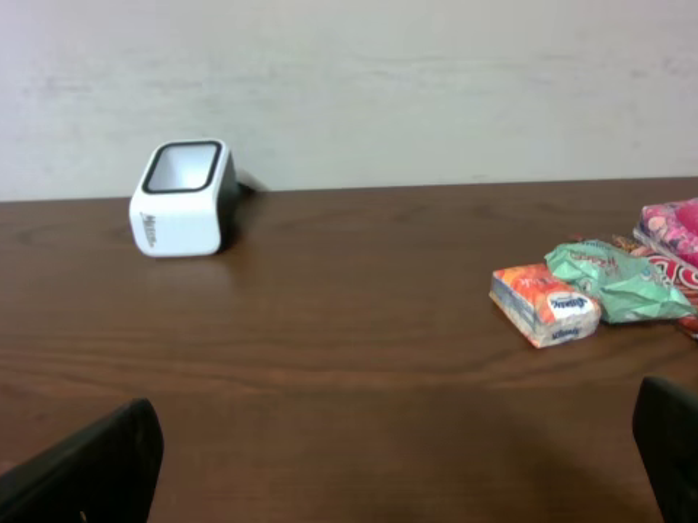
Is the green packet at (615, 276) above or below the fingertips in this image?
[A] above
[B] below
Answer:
A
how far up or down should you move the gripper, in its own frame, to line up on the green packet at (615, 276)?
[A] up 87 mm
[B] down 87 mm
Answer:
B
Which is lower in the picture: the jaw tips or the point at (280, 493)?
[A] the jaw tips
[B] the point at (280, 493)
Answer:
B
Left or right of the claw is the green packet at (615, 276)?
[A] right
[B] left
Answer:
A
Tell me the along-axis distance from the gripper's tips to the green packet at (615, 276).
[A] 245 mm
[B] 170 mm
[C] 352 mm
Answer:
A
